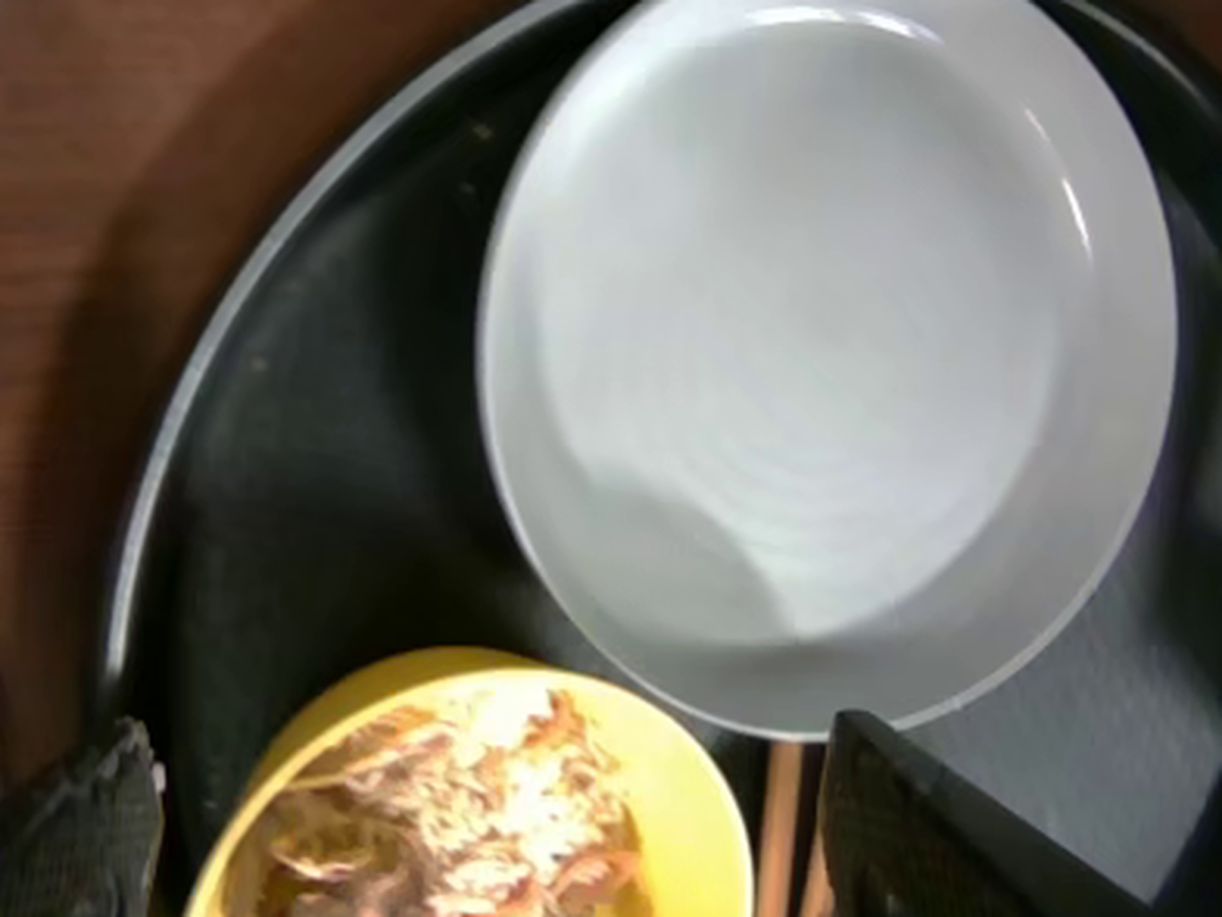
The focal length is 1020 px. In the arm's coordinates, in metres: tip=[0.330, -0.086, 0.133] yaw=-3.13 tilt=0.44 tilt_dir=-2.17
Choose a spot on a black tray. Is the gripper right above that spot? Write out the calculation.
Black tray: at (319, 550)
Spot straight below the gripper: (329, 497)
Error right in the image ≈ -0.002 m
Error up in the image ≈ -0.012 m
Image right, in the arm's axes = (cos(yaw), sin(yaw)) = (cos(-3.13), sin(-3.13)) = (-1.000, -0.012)
Image up, in the arm's axes = (-sin(yaw), cos(yaw)) = (0.012, -1.000)
Move = error right × image right + error up × image up = -0.002 × (-1.000, -0.012) + (-0.012) × (0.012, -1.000) = (0.002, 0.012) m
Target = tip + move = (0.330, -0.086) + (0.002, 0.012) = (0.332, -0.074) m
Distance to move = √(0.002² + 0.012²) = 0.012 m
Lined up (within 0.02 m)? 0.012 < 0.02, so yes
